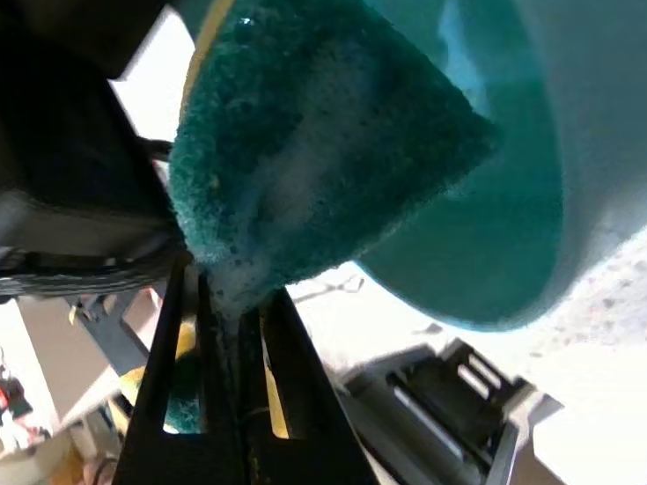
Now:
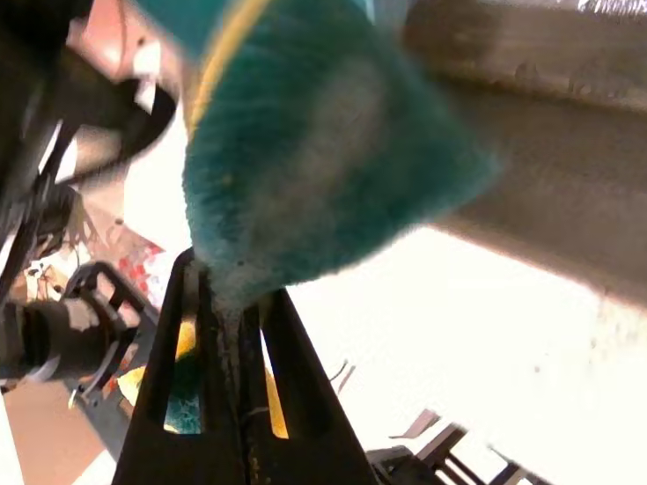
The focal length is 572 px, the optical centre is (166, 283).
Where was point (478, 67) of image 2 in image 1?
out of view
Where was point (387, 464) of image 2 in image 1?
[408, 367]
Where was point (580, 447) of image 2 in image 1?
out of view
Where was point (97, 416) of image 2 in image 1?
[99, 332]
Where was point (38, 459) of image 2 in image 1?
[59, 360]
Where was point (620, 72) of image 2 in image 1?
out of view
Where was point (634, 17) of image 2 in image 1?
out of view
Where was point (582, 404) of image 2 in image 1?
out of view
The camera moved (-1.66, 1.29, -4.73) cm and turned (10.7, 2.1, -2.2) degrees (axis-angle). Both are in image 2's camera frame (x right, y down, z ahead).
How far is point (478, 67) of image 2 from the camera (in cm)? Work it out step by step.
Same point in image 1: out of view, so can't triangulate
Depth ≈ 41.3 cm
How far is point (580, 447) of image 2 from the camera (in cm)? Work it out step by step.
Same point in image 1: out of view, so can't triangulate
Depth ≈ 23.7 cm
